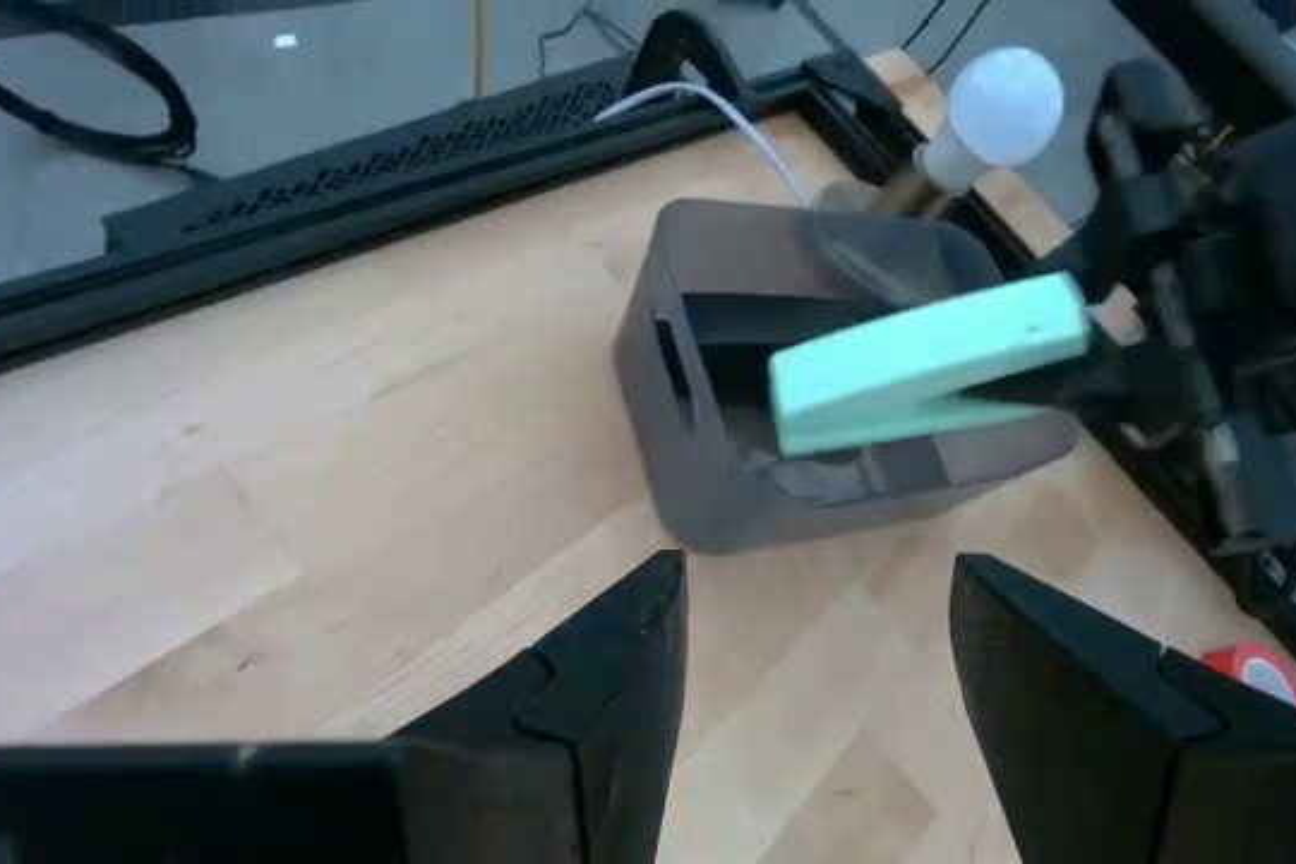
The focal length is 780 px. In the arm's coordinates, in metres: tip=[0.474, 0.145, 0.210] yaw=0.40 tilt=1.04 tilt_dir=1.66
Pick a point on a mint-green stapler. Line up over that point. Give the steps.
Mint-green stapler: at (932, 361)
Where the gripper would land: (491, 810)
Offset right in the picture ≈ 0.104 m
Offset up in the picture ≈ 0.137 m
Picture right, in the arm's axes = (cos(yaw), sin(yaw)) = (cos(0.40), sin(0.40)) = (0.921, 0.389)
Picture up, in the arm's axes = (-sin(yaw), cos(yaw)) = (-0.389, 0.921)
Move = offset right * picture right + offset up * picture up = 0.104 * (0.921, 0.389) + 0.137 * (-0.389, 0.921) = (0.042, 0.167) m
Goal = tip + move = (0.474, 0.145) + (0.042, 0.167) = (0.516, 0.312) m
Length of the move = sqrt(0.042^2 + 0.167^2) = 0.172 m
Lined up before moving (within 0.02 m)? 0.172 >= 0.02, so no
